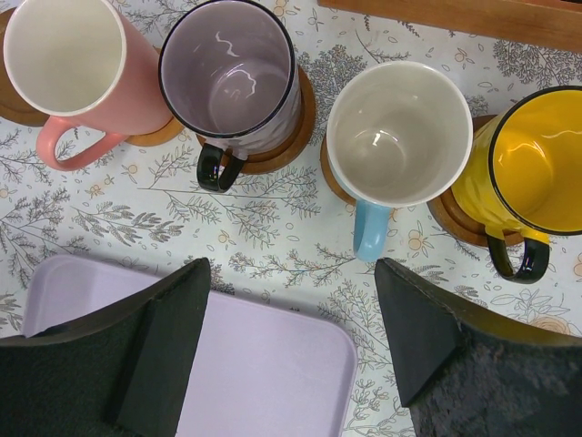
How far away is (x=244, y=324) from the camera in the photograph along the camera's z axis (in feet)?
1.050

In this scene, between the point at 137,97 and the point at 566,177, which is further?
the point at 566,177

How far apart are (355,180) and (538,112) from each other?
0.446ft

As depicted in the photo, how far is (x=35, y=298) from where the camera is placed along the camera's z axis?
1.088ft

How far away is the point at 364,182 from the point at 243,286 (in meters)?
0.141

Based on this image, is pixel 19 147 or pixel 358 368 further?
pixel 19 147

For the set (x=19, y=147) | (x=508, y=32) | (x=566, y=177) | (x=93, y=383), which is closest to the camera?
(x=93, y=383)

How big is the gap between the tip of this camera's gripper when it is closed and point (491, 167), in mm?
143

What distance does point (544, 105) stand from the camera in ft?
0.737

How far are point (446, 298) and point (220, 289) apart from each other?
0.833 ft

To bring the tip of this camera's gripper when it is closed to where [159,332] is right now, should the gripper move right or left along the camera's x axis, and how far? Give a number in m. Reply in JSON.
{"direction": "left", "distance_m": 0.036}

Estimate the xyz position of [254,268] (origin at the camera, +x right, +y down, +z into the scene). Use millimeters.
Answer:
(-36, 41, 321)

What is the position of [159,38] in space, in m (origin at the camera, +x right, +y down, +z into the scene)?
(-0.124, -0.170, 0.326)

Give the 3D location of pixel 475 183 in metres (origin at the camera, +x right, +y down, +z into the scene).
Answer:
(0.120, -0.026, 0.235)

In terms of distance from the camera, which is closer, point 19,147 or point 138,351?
point 138,351

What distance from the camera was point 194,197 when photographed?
1.066ft

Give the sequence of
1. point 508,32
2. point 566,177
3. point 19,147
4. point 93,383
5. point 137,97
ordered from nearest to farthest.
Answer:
1. point 93,383
2. point 137,97
3. point 566,177
4. point 508,32
5. point 19,147

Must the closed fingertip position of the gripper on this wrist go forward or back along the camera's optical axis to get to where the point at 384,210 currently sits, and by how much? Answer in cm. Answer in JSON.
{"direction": "forward", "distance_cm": 6.0}

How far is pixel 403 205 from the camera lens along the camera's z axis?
0.199 m

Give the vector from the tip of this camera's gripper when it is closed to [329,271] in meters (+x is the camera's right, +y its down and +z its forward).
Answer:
(0.032, 0.025, 0.165)

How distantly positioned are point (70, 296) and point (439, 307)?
1.154 feet

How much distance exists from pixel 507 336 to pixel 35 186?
402mm

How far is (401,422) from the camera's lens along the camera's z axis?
0.310m

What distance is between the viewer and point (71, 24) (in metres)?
0.239

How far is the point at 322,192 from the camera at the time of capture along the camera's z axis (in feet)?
1.030

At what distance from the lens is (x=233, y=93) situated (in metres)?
0.305

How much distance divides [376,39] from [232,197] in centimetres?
18.7
